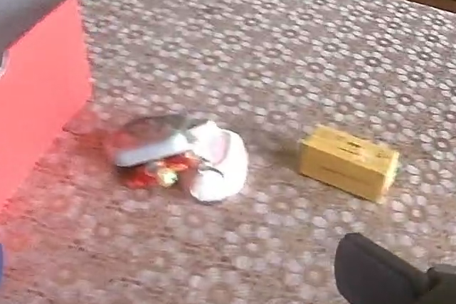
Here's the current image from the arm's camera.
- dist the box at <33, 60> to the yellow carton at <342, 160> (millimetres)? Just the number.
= 244
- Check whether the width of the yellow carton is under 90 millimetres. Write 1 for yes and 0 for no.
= 1
